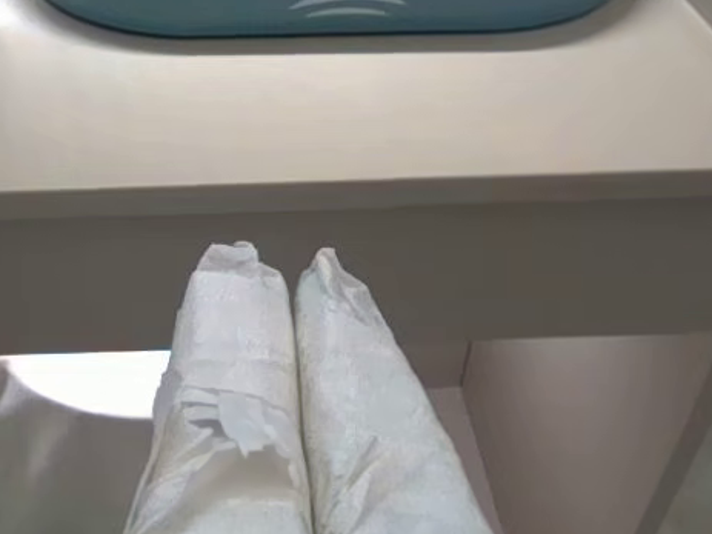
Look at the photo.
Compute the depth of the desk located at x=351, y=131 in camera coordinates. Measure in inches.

It's 18 in away.

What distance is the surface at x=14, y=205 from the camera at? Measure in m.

0.41 m, roughly.

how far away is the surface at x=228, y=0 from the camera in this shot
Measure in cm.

The camera is 51 cm from the surface at x=228, y=0.

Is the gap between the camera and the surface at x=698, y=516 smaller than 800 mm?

no

